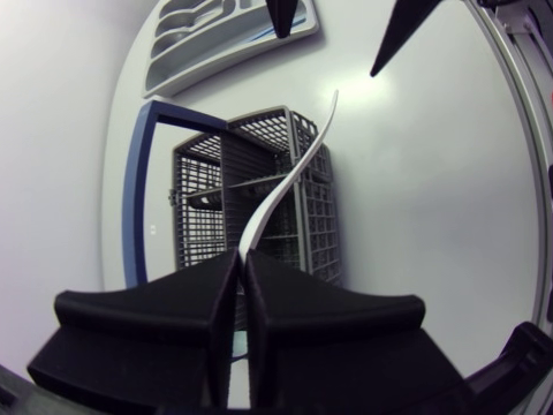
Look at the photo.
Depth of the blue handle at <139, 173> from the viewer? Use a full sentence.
Relative to the camera, the blue handle at <139, 173> sits at a depth of 5.9 inches.
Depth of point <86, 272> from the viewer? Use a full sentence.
Relative to the camera, point <86, 272> sits at a depth of 21.9 inches.
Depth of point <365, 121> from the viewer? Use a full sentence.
Relative to the camera, point <365, 121> sits at a depth of 11.5 inches.
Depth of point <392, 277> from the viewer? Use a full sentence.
Relative to the camera, point <392, 277> sits at a depth of 10.5 inches.
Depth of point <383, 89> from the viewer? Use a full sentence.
Relative to the camera, point <383, 89> sits at a depth of 11.0 inches.
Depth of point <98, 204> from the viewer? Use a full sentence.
Relative to the camera, point <98, 204> sits at a depth of 24.0 inches.
